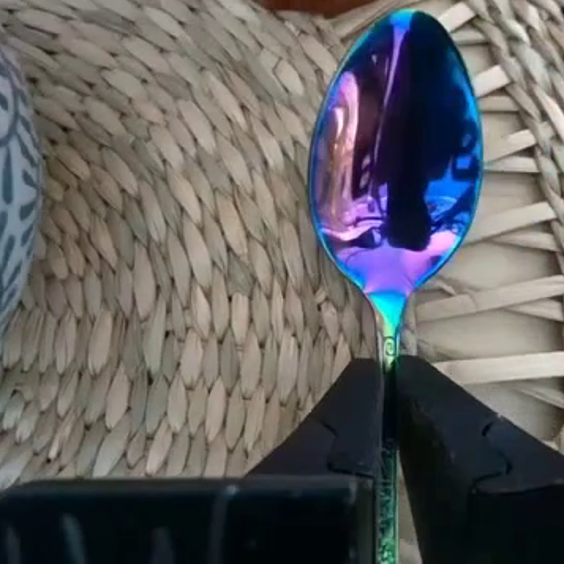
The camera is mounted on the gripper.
Does the extended centerline of the gripper come within 2 cm of the iridescent blue-purple metal spoon at (395, 149)? (yes/no)
No.

Project the fingertip-to-iridescent blue-purple metal spoon at (395, 149) vector onto the approach axis: how long is it, in cm? A rough figure will do. Tell me briefly.
Around 1 cm forward.

